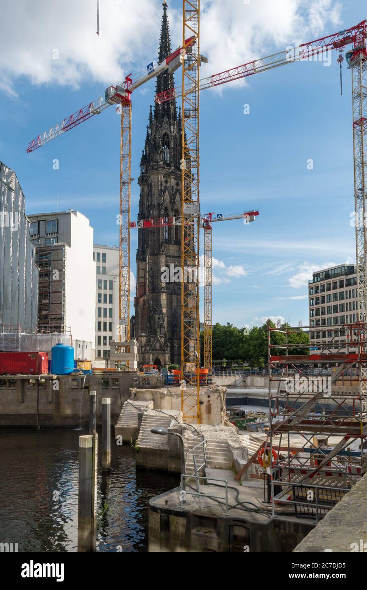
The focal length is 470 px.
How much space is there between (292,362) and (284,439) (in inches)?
752

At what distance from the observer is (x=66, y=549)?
1884cm

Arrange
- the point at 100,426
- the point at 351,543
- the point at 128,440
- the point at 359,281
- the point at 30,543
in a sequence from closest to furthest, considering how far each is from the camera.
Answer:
the point at 351,543
the point at 30,543
the point at 128,440
the point at 100,426
the point at 359,281

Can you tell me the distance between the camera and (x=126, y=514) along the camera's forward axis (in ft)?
75.5

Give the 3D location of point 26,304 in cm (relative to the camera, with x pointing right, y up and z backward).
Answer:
(-2537, -147, -7594)

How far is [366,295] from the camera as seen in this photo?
65.2 meters

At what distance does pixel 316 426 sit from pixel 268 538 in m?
3.98

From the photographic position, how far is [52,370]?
2290 inches

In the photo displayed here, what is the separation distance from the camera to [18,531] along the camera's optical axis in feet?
67.2

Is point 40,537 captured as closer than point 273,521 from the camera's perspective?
No

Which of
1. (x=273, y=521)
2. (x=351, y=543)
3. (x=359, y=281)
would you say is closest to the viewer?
(x=351, y=543)

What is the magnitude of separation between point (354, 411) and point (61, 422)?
41954 millimetres

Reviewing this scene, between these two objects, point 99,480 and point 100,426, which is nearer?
point 99,480

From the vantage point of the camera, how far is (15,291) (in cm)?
7250

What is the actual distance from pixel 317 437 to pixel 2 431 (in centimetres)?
3251

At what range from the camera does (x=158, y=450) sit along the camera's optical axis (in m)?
31.1

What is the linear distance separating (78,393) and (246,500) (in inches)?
1559

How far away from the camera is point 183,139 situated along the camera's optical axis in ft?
156

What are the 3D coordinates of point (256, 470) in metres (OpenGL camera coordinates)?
(3.32, -7.98, -21.36)

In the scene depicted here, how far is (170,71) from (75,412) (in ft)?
193

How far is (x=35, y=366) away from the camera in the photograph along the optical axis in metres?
55.2

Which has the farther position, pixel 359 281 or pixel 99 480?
pixel 359 281

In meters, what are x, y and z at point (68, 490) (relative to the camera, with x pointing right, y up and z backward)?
(-6.64, -11.22, -27.02)
